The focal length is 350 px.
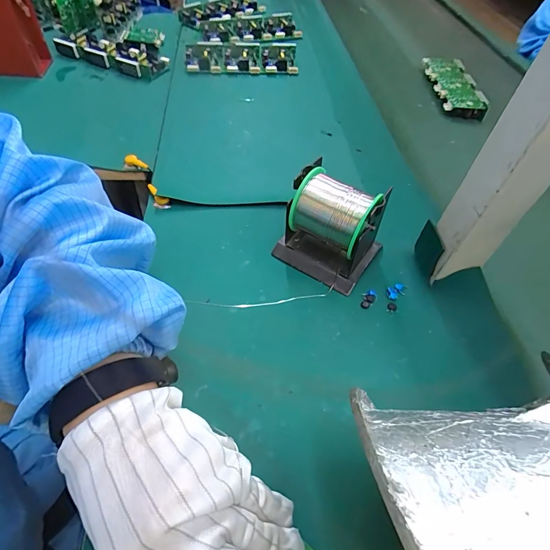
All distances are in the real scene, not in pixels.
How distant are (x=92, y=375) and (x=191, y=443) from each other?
2.83 inches

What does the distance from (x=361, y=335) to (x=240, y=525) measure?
192 millimetres

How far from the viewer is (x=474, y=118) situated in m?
0.556

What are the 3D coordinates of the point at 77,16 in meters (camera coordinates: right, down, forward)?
(-0.366, -0.479, 0.666)

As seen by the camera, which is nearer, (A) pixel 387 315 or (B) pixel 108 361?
(B) pixel 108 361

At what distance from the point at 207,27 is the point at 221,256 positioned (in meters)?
0.567

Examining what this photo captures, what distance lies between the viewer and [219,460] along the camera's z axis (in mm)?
186

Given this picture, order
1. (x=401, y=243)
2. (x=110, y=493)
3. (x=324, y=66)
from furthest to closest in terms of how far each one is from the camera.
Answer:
(x=324, y=66), (x=401, y=243), (x=110, y=493)

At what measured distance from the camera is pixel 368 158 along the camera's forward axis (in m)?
0.490

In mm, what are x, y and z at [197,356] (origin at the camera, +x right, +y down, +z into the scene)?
(-66, 70, 301)

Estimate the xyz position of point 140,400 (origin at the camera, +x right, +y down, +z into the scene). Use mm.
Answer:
(-74, 69, 195)

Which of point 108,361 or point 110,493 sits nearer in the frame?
point 110,493

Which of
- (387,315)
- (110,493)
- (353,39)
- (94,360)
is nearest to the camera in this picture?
(110,493)

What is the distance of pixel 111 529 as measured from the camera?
0.521ft

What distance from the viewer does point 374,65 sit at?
761 mm

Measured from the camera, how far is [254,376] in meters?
0.299

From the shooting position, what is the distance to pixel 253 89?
1.964 ft

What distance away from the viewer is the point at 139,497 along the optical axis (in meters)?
0.161

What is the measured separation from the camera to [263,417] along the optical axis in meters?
0.280

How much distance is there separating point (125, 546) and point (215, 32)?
0.794 meters

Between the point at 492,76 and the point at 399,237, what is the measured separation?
436 millimetres

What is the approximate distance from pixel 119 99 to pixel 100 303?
53.6cm
